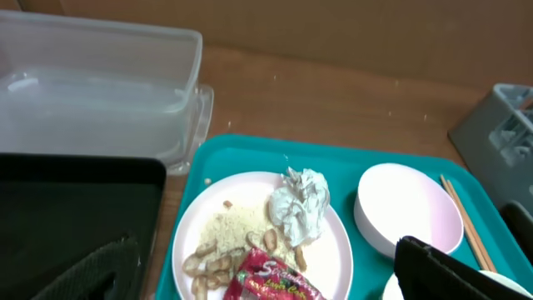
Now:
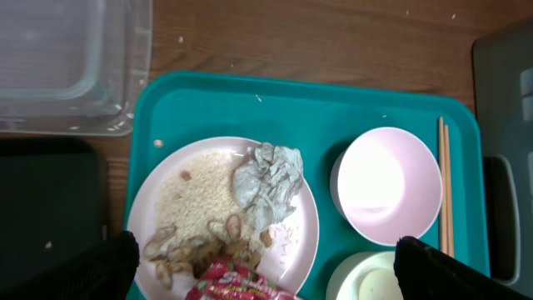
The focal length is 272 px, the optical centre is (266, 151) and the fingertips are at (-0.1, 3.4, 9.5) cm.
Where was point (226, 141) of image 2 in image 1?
[263, 176]
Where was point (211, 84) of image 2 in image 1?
[250, 145]
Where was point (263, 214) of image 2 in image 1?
[297, 224]
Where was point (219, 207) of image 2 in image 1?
[256, 225]
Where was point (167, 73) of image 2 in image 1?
[219, 135]
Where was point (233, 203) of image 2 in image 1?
[269, 223]
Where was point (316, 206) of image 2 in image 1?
[344, 228]
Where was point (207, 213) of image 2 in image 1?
[246, 229]
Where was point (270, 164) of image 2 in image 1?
[300, 181]
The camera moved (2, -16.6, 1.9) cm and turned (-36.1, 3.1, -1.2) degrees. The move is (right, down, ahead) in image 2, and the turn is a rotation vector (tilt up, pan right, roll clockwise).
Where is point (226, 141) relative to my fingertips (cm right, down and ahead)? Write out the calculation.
Same point in image 1: (263, 176)
Lens distortion: small
With the camera's turn undone = (263, 176) rotated by (36.1, -3.1, 1.2) degrees = (247, -12)
Disparity in y = -12 - 141 = -153 px
Pixels from centre = -12 - 151 = -163 px
Depth = (focal length * move down - pixels from centre * move ahead) / disparity = (272 * (-16.6) - (-163) * 1.9) / (-153) = (-4515.2 - (-309.7)) / (-153) = -4205.5 / (-153) = 27.5 cm
Right of the camera = (x - centre x) * depth / focal length = (226 - 266) * 27.5 / 272 = -4.0 cm
Down from the camera = (y - centre y) * depth / focal length = (141 - 151) * 27.5 / 272 = -1.0 cm
From the fingertips = (right, down, depth) - fingertips = (-4.0, -1.0, 27.5) - (-0.1, 3.4, 9.5) = (-3.9, -4.4, 18.0) cm
Between the fingers? no
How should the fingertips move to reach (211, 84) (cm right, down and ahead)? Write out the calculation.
Same point in image 1: (250, 145)
Lens distortion: small
With the camera's turn undone = (250, 145) rotated by (36.1, -3.1, 1.2) degrees = (231, -58)
Disparity in y = -58 - 84 = -142 px
Pixels from centre = -58 - 151 = -209 px
Depth = (focal length * move down - pixels from centre * move ahead) / disparity = (272 * (-16.6) - (-209) * 1.9) / (-142) = (-4515.2 - (-397.1)) / (-142) = -4118.1 / (-142) = 29.0 cm
Right of the camera = (x - centre x) * depth / focal length = (211 - 266) * 29.0 / 272 = -5.9 cm
Down from the camera = (y - centre y) * depth / focal length = (84 - 151) * 29.0 / 272 = -7.1 cm
From the fingertips = (right, down, depth) - fingertips = (-5.9, -7.1, 29.0) - (-0.1, 3.4, 9.5) = (-5.8, -10.5, 19.5) cm
Between the fingers? no
